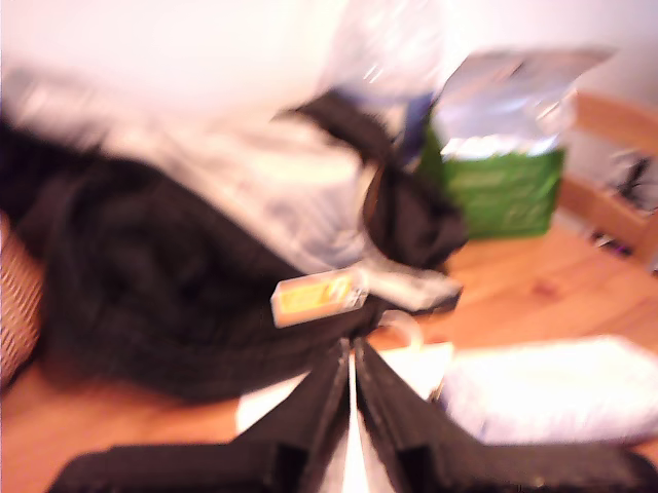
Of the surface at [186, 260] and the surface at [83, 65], the surface at [83, 65] is higher.
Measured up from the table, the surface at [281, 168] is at 13 centimetres.
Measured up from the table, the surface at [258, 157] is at 14 centimetres.
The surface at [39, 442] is 0 centimetres above the table.
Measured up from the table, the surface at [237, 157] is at 14 centimetres.
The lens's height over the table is 33 centimetres.
